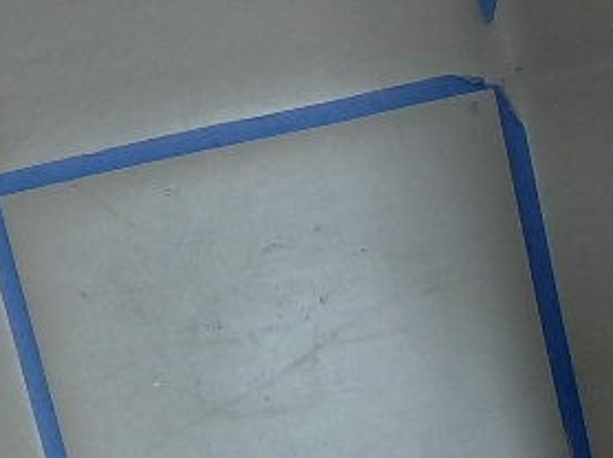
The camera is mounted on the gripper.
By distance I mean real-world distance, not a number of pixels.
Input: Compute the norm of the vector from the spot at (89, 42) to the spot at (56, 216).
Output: 3.2 inches
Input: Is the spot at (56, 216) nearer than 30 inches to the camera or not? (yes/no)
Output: Yes
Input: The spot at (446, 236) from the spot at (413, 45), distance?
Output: 3.5 inches
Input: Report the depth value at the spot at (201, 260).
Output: 18.8 inches
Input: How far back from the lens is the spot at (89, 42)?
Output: 18.5 inches
